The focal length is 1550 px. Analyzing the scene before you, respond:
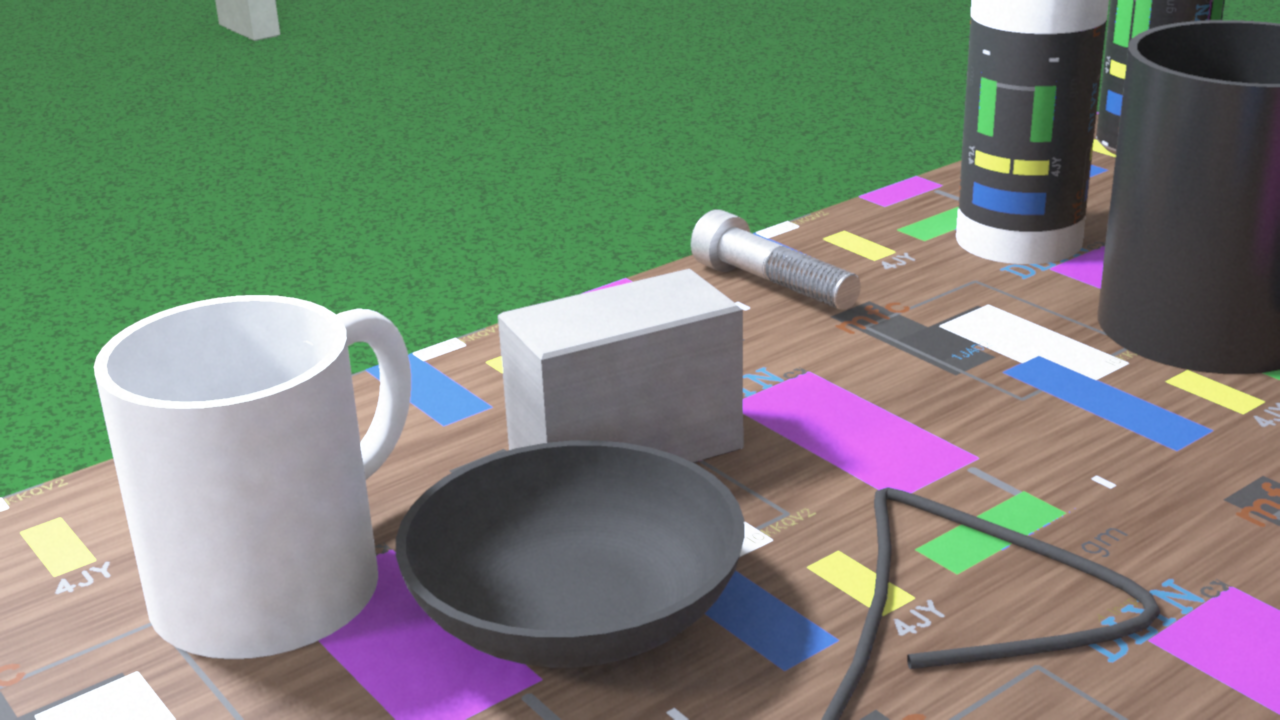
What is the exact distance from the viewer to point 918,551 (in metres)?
0.480

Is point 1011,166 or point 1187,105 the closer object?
point 1187,105

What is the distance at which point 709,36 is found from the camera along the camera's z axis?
3289mm

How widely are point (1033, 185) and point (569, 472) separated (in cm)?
27.1

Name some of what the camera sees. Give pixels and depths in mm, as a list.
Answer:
- mug (250, 468): 417 mm
- bowl (571, 551): 480 mm

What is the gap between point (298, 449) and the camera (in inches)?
16.66

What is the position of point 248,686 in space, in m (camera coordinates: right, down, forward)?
(-0.110, 0.091, 0.433)

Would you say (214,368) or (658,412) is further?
(658,412)

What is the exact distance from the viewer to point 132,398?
1.351 feet

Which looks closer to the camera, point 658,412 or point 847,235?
point 658,412

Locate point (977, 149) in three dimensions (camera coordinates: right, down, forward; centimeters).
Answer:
(14.4, -9.0, 65.9)

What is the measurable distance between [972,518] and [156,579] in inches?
9.76

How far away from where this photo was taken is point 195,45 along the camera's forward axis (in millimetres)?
3359

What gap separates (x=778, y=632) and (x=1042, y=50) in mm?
297

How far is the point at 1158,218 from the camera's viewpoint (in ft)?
1.849

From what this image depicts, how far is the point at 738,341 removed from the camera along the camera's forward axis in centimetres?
51.7

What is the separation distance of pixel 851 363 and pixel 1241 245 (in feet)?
0.478

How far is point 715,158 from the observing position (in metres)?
2.626
